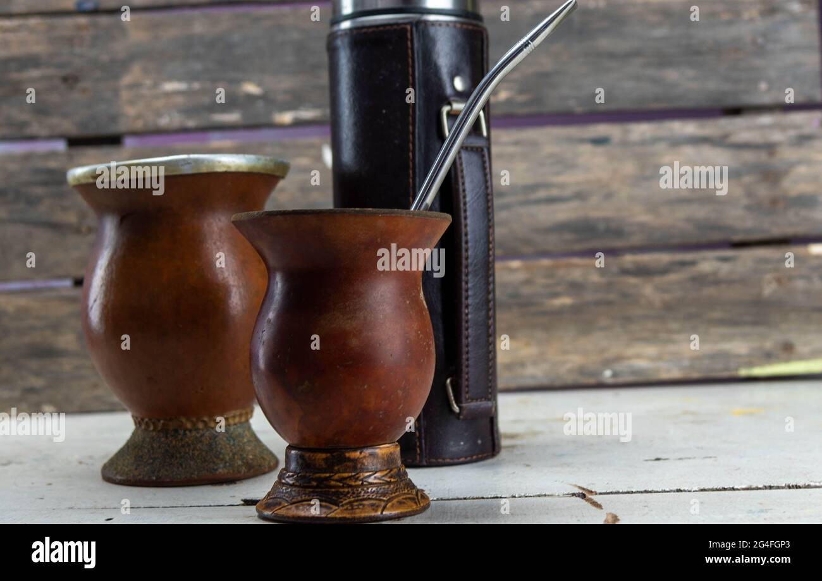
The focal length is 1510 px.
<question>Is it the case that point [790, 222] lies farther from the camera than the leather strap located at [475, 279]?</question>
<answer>Yes.</answer>
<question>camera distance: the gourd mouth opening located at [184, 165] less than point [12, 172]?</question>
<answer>Yes.</answer>
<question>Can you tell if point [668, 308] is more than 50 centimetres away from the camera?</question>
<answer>Yes.</answer>
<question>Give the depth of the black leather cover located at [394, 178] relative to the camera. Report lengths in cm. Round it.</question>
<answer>86 centimetres.</answer>
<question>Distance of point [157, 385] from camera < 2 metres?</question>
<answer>Yes.</answer>
